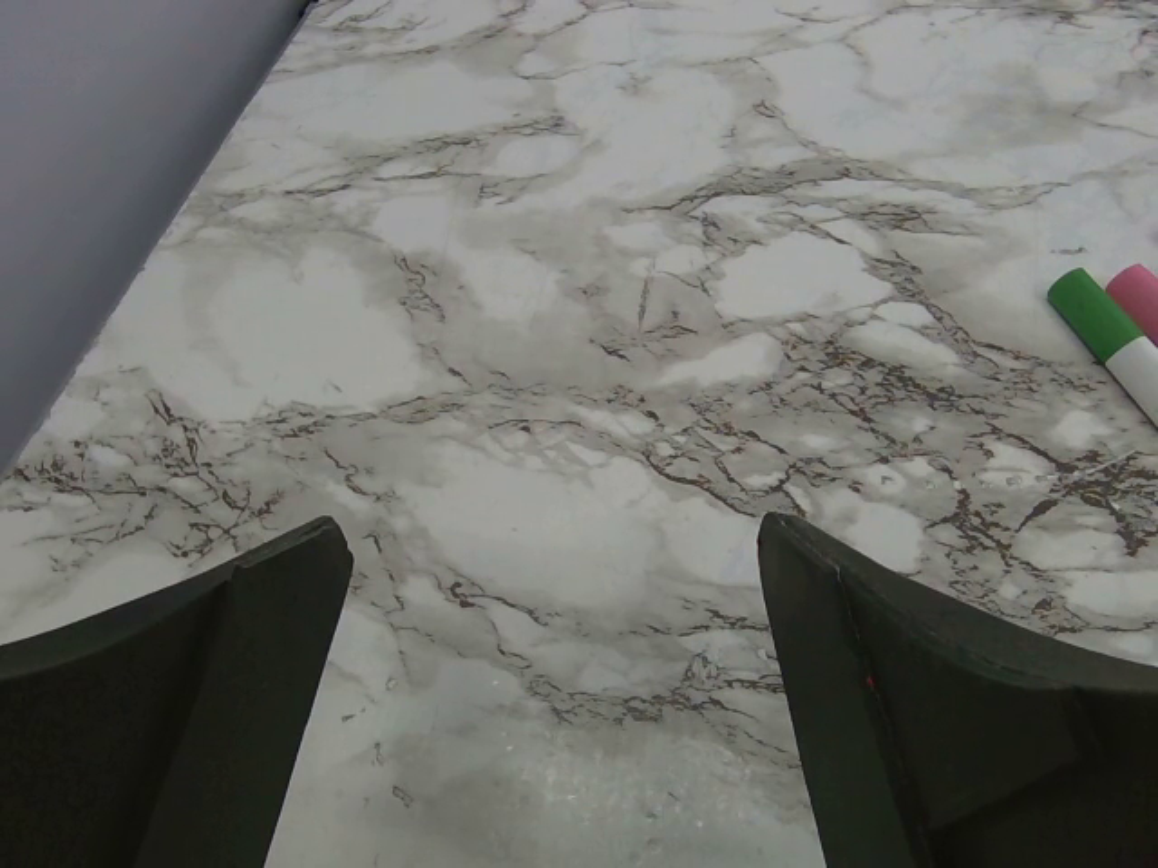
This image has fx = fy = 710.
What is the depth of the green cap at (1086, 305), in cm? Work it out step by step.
True size ≈ 2.8 cm
Edge pixels: (1063, 277), (1121, 347)
Size in pixels = sqrt((1121 - 1063)^2 + (347 - 277)^2) = 91 px
Distance from the camera = focal length * true size / size in pixels = 710 * 2.8 / 91 = 21.8 cm
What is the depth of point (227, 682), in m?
0.10
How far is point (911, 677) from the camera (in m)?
0.08
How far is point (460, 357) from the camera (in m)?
0.25
